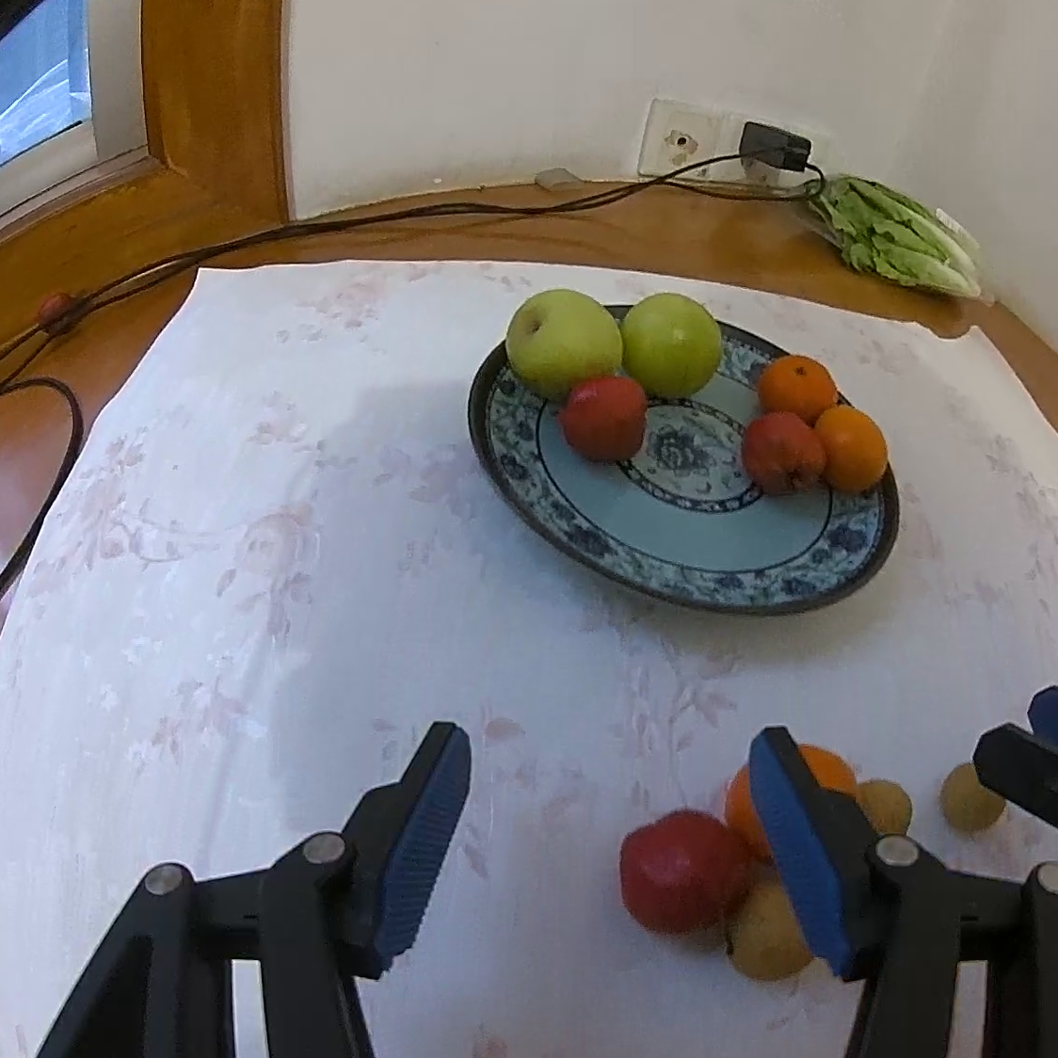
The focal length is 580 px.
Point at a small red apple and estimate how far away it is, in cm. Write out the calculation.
Pixel: (606, 408)
Endpoints: (560, 419), (645, 419)
Apparent size = 645 - 560 = 85 px
Real size ≈ 3.0 cm
Depth = focal length · real size / apparent size = 580 · 3.0 / 85 = 20.5 cm
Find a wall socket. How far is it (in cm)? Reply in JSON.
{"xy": [679, 132], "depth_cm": 43.6}
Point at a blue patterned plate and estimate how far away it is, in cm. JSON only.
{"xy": [674, 523], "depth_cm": 20.3}
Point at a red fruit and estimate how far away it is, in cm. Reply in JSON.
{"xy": [684, 872], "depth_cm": 11.6}
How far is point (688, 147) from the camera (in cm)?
45.3
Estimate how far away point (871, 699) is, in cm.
18.1
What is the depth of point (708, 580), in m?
0.187
